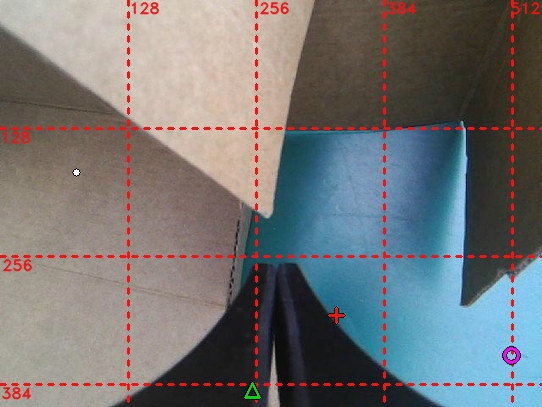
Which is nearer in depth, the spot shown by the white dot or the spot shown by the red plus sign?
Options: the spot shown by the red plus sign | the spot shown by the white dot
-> the spot shown by the red plus sign
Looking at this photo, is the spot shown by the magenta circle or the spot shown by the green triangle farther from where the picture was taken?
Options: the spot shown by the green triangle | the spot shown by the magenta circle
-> the spot shown by the magenta circle
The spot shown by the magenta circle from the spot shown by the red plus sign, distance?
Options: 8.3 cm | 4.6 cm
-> 8.3 cm
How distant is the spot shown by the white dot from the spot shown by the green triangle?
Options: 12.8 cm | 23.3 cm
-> 23.3 cm
